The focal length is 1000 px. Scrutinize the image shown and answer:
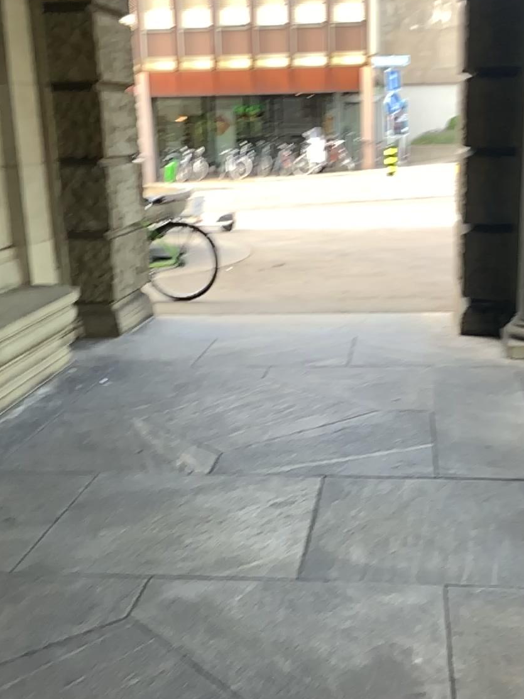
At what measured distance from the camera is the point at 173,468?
4368mm

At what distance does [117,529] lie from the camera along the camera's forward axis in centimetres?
375

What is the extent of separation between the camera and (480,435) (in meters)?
4.65

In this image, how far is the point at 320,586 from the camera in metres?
3.24

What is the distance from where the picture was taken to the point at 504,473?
13.7 feet

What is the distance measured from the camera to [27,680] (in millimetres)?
2743

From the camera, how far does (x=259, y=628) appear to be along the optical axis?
2983 mm

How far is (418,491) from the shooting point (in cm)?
401

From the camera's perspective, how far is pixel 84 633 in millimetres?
2990
